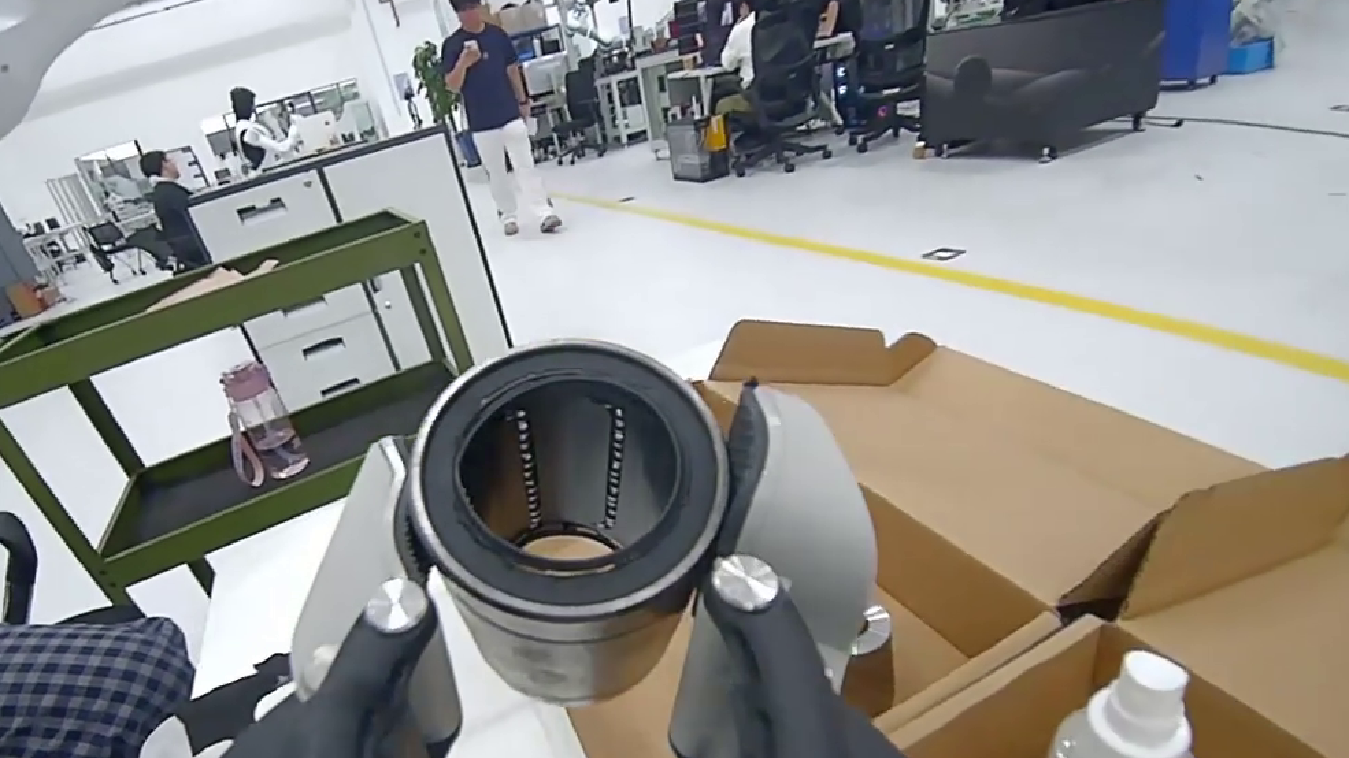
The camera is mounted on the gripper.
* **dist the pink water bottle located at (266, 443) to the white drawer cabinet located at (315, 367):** 861 millimetres.
